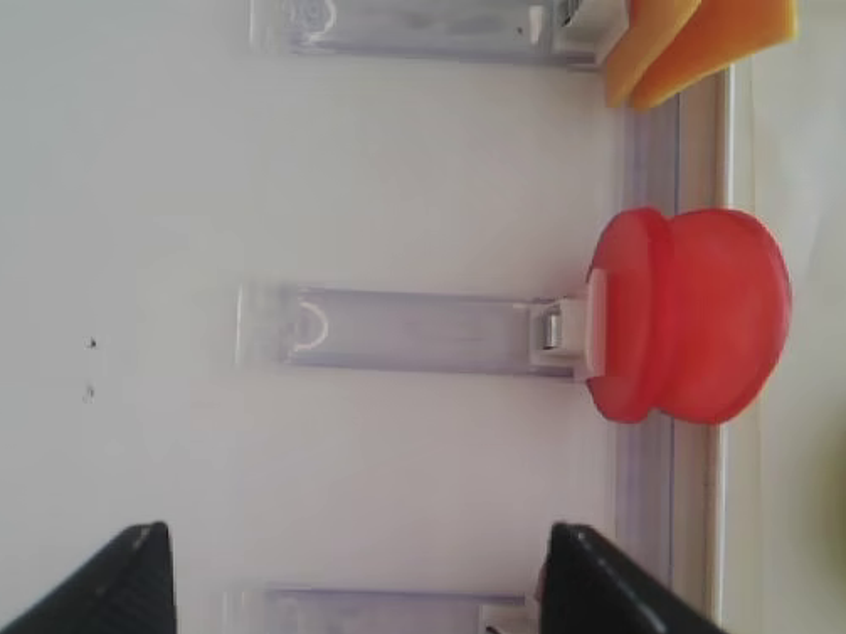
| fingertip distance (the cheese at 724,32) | 27.1 cm |
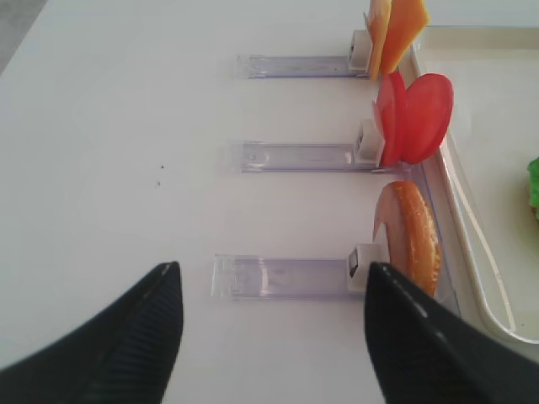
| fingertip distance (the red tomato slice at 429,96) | 28.1 cm |
